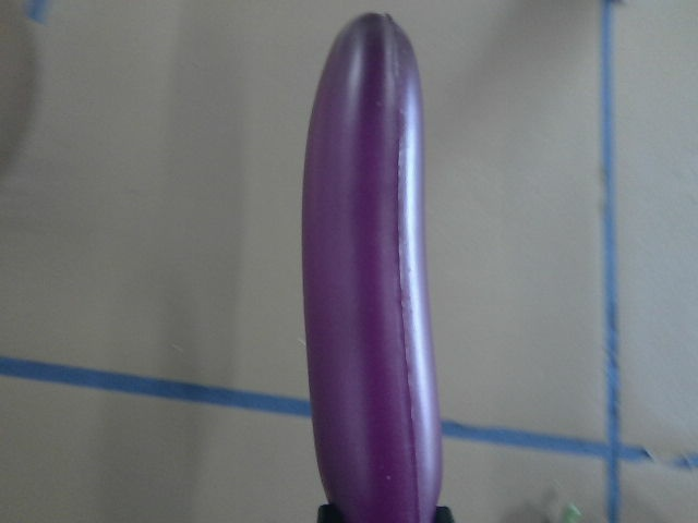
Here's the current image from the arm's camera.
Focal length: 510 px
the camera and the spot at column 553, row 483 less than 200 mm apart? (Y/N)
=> N.
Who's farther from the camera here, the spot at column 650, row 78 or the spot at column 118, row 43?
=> spot at column 650, row 78
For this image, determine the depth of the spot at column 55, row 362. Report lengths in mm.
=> 282
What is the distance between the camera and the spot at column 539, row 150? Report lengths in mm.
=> 371
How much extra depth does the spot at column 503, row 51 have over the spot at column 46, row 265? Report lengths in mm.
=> 91
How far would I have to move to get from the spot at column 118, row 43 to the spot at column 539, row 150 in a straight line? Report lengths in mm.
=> 297
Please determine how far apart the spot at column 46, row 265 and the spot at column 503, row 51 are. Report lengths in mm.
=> 344
